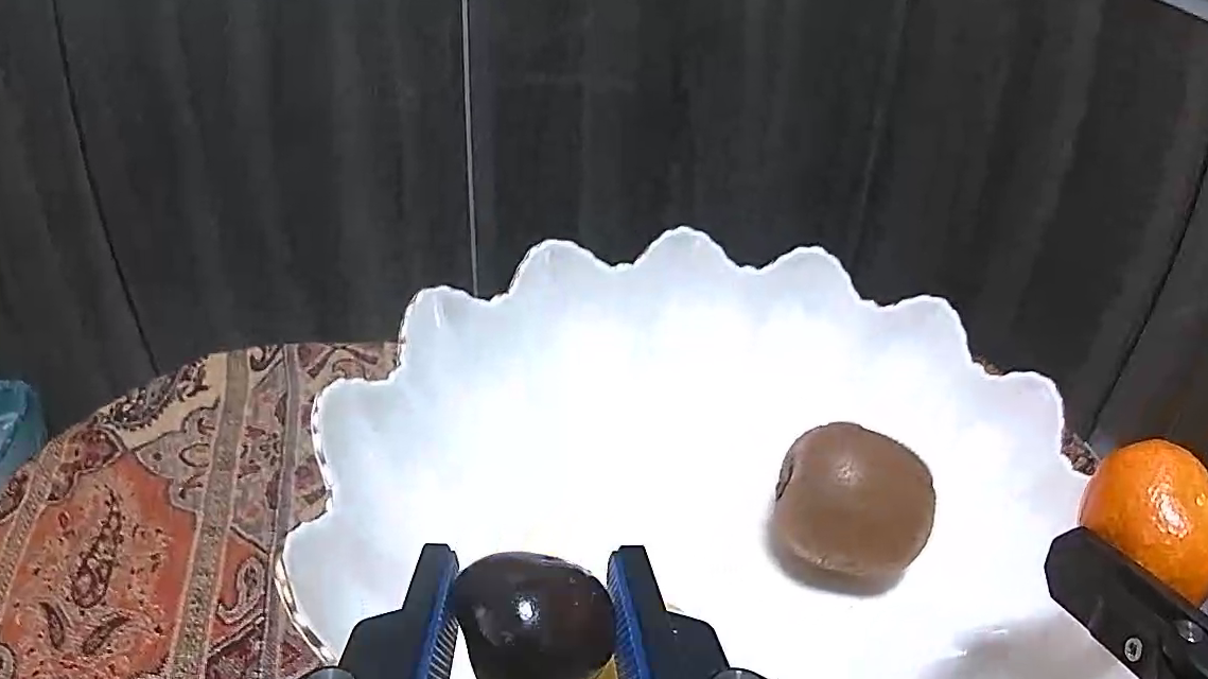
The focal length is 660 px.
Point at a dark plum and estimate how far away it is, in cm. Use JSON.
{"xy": [537, 617], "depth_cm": 10.1}
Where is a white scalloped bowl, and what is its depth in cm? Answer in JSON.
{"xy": [583, 412], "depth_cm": 27.5}
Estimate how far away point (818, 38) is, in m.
0.536
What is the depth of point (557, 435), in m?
0.267
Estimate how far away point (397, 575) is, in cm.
19.2
